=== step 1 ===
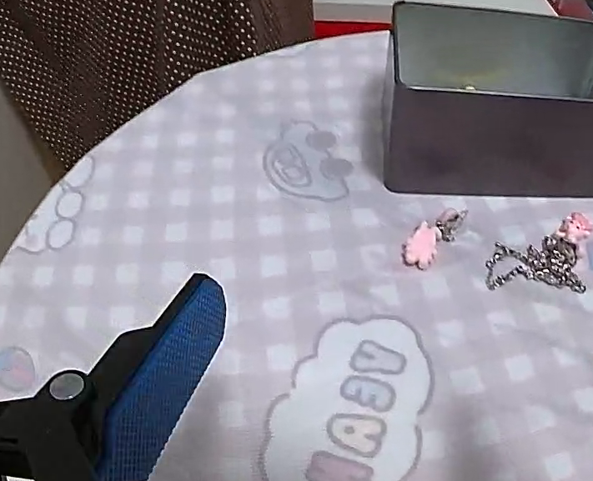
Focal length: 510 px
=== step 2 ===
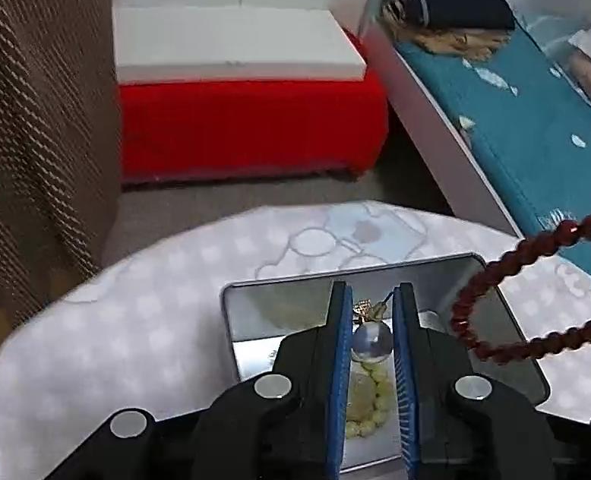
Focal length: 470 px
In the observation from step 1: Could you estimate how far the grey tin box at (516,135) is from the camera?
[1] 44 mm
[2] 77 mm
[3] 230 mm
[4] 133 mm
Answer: 3
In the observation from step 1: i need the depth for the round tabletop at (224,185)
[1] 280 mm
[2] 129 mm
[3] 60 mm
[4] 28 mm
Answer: 1
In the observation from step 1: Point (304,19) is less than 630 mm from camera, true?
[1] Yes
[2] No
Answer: 2
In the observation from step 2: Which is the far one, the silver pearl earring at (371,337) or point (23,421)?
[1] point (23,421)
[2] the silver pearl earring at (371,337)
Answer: 1
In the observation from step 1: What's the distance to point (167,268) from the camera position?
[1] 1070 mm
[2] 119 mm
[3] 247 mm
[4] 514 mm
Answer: 3
